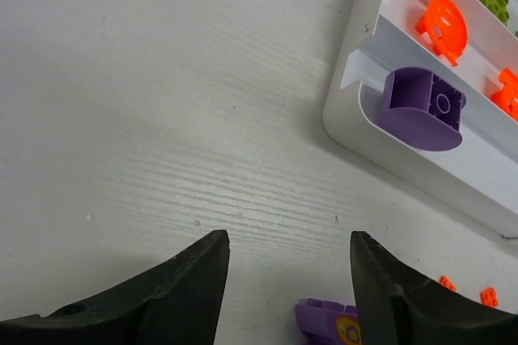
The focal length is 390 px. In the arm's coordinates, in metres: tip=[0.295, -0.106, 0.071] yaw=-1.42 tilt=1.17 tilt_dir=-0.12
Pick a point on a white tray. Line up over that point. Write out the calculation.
White tray: pixel (509, 172)
Spot straight below the gripper: (230, 250)
Error right in the image ≈ 0.265 m
Error up in the image ≈ 0.078 m
Image right, in the arm's axes = (cos(yaw), sin(yaw)) = (cos(-1.42), sin(-1.42)) = (0.150, -0.989)
Image up, in the arm's axes = (-sin(yaw), cos(yaw)) = (0.989, 0.150)
Move = error right × image right + error up × image up = 0.265 × (0.150, -0.989) + 0.078 × (0.989, 0.150) = (0.117, -0.250) m
New position = tip + move = (0.295, -0.106) + (0.117, -0.250) = (0.412, -0.356) m
Distance to move = √(0.117² + (-0.250)²) = 0.276 m
Lined up already (within 0.02 m)? 0.276 ≥ 0.02, so no
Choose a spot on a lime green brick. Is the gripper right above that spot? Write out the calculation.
Lime green brick: pixel (496, 2)
Spot straight below the gripper: (230, 250)
Error right in the image ≈ 0.234 m
Error up in the image ≈ 0.226 m
Image right, in the arm's axes = (cos(yaw), sin(yaw)) = (cos(-1.42), sin(-1.42)) = (0.150, -0.989)
Image up, in the arm's axes = (-sin(yaw), cos(yaw)) = (0.989, 0.150)
Move = error right × image right + error up × image up = 0.234 × (0.150, -0.989) + 0.226 × (0.989, 0.150) = (0.259, -0.198) m
New position = tip + move = (0.295, -0.106) + (0.259, -0.198) = (0.554, -0.304) m
Distance to move = √(0.259² + (-0.198)²) = 0.326 m
Lined up (within 0.02 m)? 0.326 ≥ 0.02, so no
